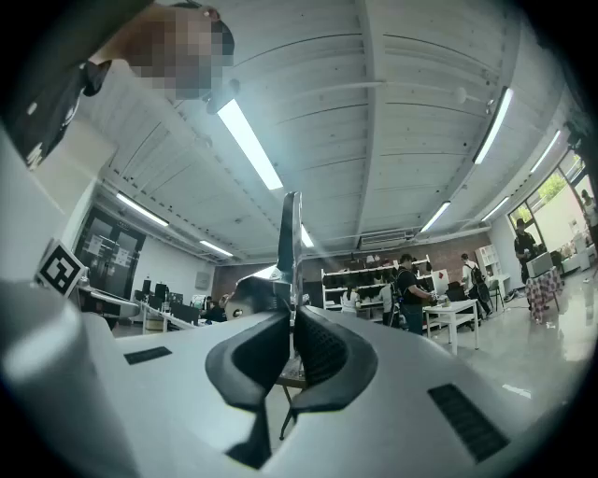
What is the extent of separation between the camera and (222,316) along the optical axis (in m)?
2.179

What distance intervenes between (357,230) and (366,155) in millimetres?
2006

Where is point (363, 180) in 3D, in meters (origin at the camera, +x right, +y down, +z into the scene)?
(1.046, -0.894, 2.013)

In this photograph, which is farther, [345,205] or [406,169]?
[345,205]

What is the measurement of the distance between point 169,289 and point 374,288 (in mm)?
6093

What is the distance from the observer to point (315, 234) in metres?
3.815

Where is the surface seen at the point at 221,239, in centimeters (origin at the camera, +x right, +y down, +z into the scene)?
(-226.8, 6.4, 394.7)

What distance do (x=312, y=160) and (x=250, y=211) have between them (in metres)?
1.469

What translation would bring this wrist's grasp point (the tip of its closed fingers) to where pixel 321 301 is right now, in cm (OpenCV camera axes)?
(67.3, 168.5, 351.2)

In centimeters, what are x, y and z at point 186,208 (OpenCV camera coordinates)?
(-235.3, -61.0, 251.5)

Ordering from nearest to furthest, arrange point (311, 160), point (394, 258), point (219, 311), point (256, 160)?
1. point (256, 160)
2. point (311, 160)
3. point (219, 311)
4. point (394, 258)

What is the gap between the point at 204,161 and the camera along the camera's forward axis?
1.517m

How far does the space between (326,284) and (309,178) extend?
2.647m

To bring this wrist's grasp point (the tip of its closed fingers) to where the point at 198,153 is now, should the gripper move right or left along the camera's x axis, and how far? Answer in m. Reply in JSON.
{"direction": "left", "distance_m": 1.218}

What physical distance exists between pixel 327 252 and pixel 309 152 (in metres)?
3.366

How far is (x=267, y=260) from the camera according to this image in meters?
4.741

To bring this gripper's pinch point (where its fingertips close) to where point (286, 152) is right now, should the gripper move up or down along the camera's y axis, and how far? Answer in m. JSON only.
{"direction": "up", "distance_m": 1.136}

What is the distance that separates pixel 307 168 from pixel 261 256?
3.702 metres

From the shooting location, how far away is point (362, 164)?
1.793 m

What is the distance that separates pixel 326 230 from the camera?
3581 millimetres

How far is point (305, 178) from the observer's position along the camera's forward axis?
6.739 ft

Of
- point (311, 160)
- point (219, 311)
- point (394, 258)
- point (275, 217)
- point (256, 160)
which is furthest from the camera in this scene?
point (394, 258)

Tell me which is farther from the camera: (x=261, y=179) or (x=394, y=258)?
(x=394, y=258)

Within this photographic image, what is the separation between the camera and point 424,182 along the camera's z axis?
1.951 meters

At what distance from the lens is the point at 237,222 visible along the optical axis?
10.303ft

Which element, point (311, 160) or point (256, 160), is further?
point (311, 160)

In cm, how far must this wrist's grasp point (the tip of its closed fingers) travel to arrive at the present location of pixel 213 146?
209.7
